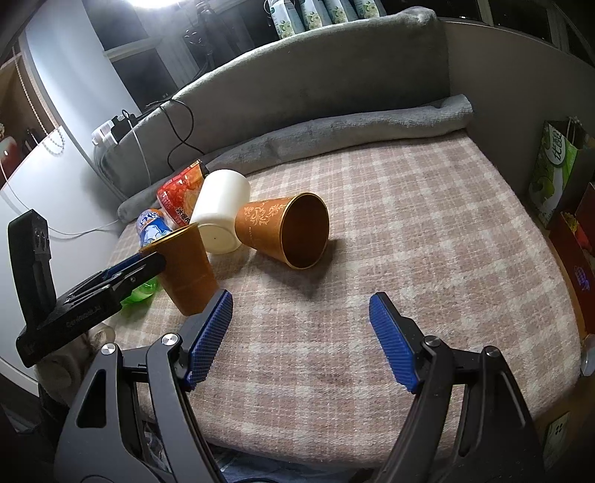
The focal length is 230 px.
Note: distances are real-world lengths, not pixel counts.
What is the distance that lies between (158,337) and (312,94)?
42.4 cm

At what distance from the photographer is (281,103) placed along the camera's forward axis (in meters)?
0.339

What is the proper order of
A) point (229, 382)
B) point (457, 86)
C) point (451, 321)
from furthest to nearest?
point (457, 86)
point (229, 382)
point (451, 321)

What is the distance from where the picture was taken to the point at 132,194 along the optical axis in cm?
52.3

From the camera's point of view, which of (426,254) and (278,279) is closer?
(426,254)

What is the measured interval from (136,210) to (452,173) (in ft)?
2.171

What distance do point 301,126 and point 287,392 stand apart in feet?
1.164

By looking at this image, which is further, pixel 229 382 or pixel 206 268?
pixel 206 268

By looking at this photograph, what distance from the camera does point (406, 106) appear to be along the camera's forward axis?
31.3 centimetres

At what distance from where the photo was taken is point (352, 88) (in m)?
0.306

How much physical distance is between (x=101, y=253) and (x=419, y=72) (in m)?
0.849

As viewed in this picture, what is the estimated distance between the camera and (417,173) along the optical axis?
25.6cm

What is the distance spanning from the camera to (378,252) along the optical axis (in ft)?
0.690

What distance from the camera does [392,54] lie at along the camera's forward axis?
0.812 feet

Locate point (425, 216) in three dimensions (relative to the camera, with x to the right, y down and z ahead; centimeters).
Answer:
(13.3, -1.9, 21.4)

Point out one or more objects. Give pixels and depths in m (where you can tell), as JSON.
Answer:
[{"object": "white cup", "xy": [223, 212], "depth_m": 0.247}, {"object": "green bag", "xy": [554, 175]}]

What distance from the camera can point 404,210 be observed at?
0.754ft

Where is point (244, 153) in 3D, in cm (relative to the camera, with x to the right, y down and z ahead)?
(-9.6, -14.2, 37.6)
